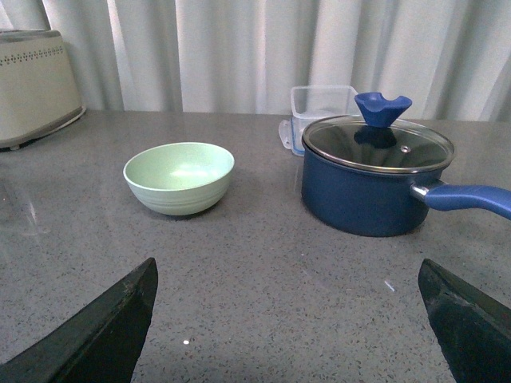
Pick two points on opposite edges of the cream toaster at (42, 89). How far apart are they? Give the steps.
Real size ≈ 20.7 cm
Edge pixels: (42, 30), (42, 136)
Apparent size = 136 − 30 = 106 px
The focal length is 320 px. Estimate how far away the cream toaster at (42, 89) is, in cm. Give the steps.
Depth = focal length × real size ÷ apparent size = 320 × 20.7 ÷ 106 = 62.5 cm
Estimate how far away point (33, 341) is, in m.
0.25
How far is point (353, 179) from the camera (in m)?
0.33
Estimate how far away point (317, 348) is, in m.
0.24
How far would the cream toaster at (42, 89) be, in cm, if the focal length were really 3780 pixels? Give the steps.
Depth = focal length × real size ÷ apparent size = 3780 × 20.7 ÷ 106 = 738.2 cm
